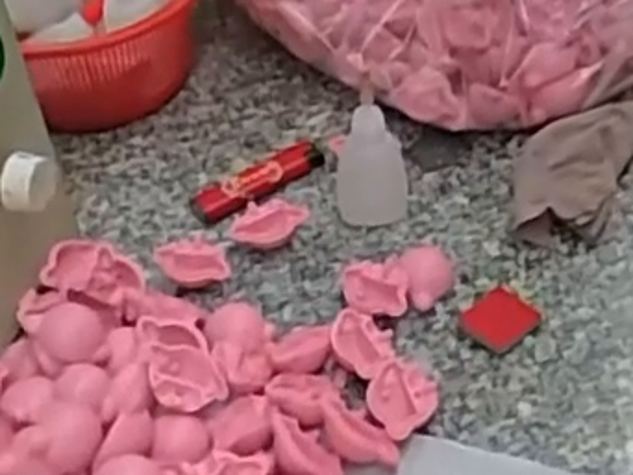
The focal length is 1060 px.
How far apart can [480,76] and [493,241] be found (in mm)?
100

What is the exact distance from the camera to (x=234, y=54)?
0.67 metres

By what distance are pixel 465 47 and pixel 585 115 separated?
0.07 m

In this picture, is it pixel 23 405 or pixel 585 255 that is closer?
pixel 23 405

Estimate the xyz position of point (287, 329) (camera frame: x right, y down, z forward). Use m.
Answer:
(-0.013, 0.042, 0.487)

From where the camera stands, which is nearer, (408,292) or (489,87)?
(408,292)

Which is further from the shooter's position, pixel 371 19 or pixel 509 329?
pixel 371 19

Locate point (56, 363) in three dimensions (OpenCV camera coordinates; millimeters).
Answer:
(-110, 53, 454)

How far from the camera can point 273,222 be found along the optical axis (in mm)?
527

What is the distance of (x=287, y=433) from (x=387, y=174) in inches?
6.14

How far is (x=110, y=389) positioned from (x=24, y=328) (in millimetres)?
59

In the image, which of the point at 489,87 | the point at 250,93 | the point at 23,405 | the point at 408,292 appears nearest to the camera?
the point at 23,405

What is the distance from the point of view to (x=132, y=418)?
421 millimetres

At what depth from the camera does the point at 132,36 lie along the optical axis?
0.56 meters

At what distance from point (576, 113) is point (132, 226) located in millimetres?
243

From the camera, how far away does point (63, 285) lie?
19.83 inches

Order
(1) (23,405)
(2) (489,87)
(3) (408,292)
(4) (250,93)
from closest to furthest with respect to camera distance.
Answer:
(1) (23,405) < (3) (408,292) < (2) (489,87) < (4) (250,93)

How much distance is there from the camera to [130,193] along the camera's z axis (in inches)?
22.55

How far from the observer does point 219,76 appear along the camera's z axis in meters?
0.65

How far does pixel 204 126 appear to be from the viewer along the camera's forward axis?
61.4cm

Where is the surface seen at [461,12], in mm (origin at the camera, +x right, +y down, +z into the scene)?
(78, -122, 564)

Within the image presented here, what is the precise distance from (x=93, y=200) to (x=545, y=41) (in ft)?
0.83

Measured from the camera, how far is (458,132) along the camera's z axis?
58.1cm
